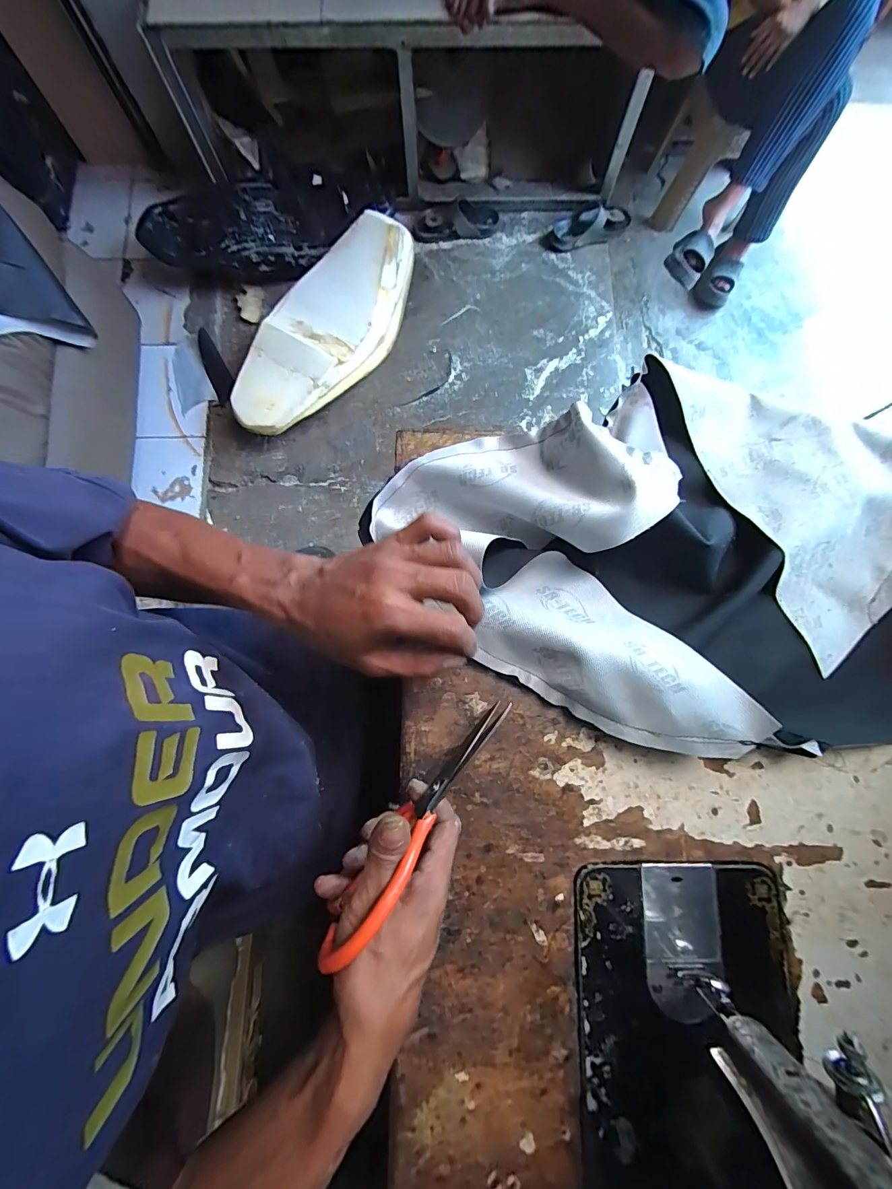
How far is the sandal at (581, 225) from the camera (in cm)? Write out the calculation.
Opposite edges: (541, 244), (628, 213)
Actual size ≈ 28.9 cm
Size in pixels = √((628 − 541)² + (244 − 213)²) = 92 px
Focal length ≈ 410 px
Distance = focal length × actual size / size in pixels = 410 × 28.9 / 92 = 128.8 cm
